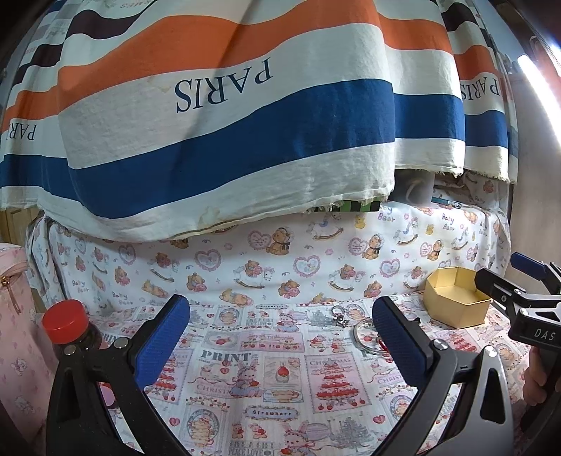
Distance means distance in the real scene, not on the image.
* **point-to-point distance point (187, 232)–point (403, 170):** 0.317 m
* **camera-nearest of point (387, 96) and point (100, 249):** Point (387, 96)
* **which nearer point (187, 232) or point (281, 372):** Point (281, 372)
* **true distance point (281, 372) to point (100, 249):** 0.323 m
* **closer: point (403, 170) or point (244, 151):** Point (244, 151)
* **point (208, 183) z-depth:** 0.209 m
* **real distance point (244, 151) to point (387, 96):** 0.152 m
